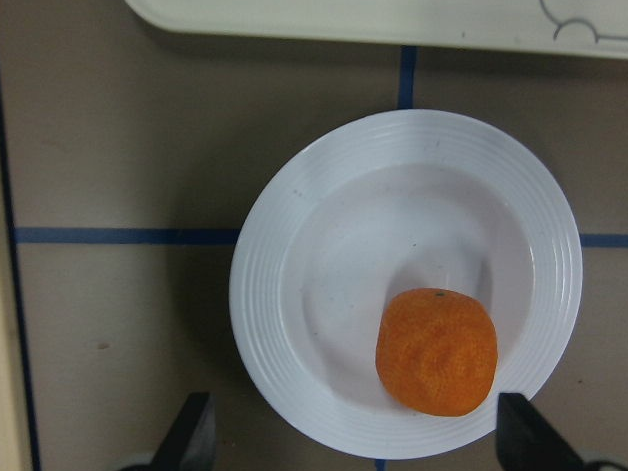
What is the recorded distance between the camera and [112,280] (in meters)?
0.33

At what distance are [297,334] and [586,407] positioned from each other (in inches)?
9.87

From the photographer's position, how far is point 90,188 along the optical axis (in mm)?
321

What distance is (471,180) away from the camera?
0.972 feet

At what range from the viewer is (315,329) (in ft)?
1.03

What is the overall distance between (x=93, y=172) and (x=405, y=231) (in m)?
0.22

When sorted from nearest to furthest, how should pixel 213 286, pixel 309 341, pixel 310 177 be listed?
pixel 310 177 → pixel 309 341 → pixel 213 286

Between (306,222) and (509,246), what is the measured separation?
0.14 m

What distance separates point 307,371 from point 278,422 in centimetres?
7.6

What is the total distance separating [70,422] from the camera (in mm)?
348

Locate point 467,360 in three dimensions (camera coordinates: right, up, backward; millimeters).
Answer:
(87, -71, -264)

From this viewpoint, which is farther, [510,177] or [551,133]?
[551,133]

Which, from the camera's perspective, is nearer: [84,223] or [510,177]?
[510,177]

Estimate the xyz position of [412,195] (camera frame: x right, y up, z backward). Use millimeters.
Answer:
(65, 26, -305)

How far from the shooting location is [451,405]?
265mm

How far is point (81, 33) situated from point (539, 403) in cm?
42.6

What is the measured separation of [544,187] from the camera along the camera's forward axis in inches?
11.68

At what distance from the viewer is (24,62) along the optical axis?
29.4cm

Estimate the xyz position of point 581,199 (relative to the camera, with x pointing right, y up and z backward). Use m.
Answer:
(0.192, 0.026, -0.332)

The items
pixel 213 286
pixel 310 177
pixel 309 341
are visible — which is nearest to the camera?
pixel 310 177

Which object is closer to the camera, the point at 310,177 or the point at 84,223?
the point at 310,177

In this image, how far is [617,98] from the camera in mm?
320

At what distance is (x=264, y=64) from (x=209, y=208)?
104mm
